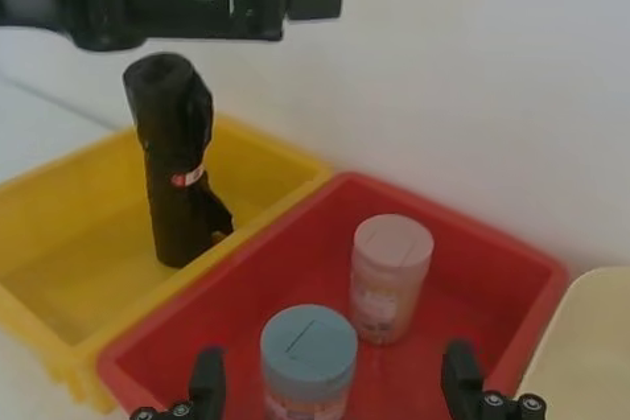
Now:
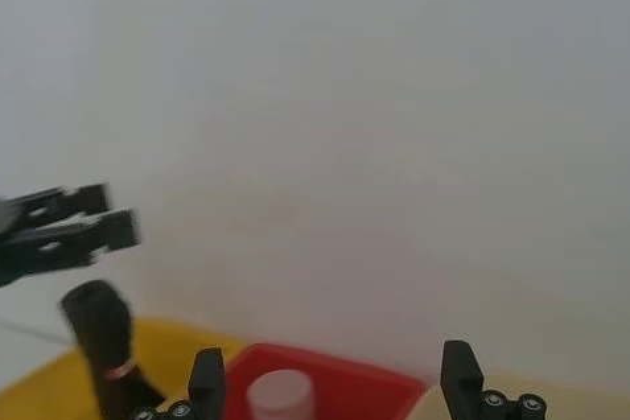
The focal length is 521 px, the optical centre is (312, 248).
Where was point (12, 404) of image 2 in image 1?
[44, 190]
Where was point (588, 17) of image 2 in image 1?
out of view
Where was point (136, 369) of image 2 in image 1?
[204, 178]
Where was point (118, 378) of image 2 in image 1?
[183, 186]
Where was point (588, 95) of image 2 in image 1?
out of view
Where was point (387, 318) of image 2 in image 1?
[535, 176]
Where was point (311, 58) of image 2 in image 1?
out of view
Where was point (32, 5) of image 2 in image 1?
out of view
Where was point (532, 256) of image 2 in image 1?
out of view
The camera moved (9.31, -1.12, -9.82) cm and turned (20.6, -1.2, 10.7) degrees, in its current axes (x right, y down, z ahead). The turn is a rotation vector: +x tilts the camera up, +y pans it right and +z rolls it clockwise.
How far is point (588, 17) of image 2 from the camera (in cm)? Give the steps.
Match in image 1: out of view, so can't triangulate
Estimated depth ≈ 27.7 cm
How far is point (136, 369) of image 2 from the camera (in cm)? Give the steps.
Match in image 1: (204, 178)
Lens distortion: small
Corrected for the turn = (204, 178) rotated by (-20.6, 1.2, -10.7) degrees = (220, 388)
Disparity in x = 220 − 136 = 84 px
Pixels from centre = 220 − 312 = -92 px
Depth = (focal length × move right − pixels from centre × move ahead) ÷ disparity = (521 × 9.31 − (-92) × (-9.82)) ÷ 84 = (4850.51 − 903.44) ÷ 84 = 3947.07 ÷ 84 = 47.0 cm
